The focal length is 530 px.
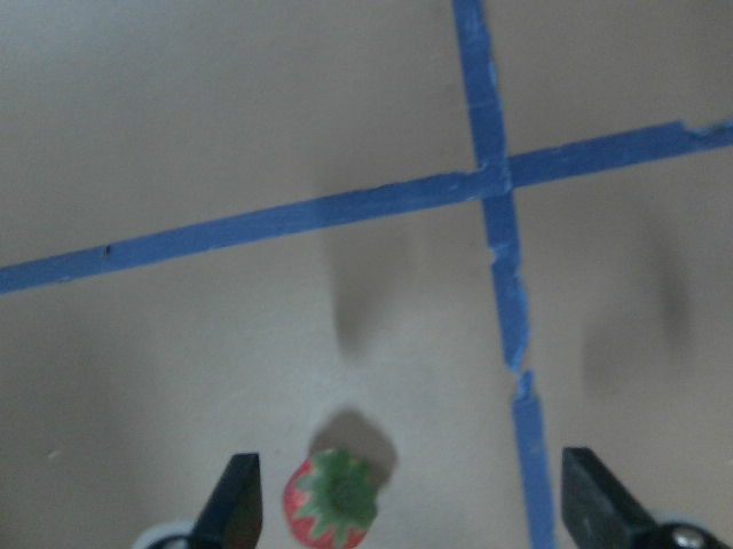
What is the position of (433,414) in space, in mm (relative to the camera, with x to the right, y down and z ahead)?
(23, 48, 185)

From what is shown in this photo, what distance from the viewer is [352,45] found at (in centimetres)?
16.3

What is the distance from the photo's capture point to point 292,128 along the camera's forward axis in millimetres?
172

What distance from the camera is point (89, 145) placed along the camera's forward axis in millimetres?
186

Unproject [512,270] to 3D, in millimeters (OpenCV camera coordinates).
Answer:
(46, -2, 170)

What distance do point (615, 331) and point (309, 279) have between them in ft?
0.33

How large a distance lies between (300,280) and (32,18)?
12.8 centimetres

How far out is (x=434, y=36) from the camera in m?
0.16

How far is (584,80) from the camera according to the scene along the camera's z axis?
0.15m

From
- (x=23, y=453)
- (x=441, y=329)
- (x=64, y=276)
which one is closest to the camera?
(x=441, y=329)

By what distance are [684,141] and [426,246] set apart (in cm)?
8.1

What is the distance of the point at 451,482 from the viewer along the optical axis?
19.0 cm

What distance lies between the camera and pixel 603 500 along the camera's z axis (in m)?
0.12

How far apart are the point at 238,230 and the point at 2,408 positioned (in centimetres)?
13.3

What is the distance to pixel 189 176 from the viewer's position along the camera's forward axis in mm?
182

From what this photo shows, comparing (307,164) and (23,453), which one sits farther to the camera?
(23,453)

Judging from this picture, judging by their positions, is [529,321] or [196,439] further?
[196,439]
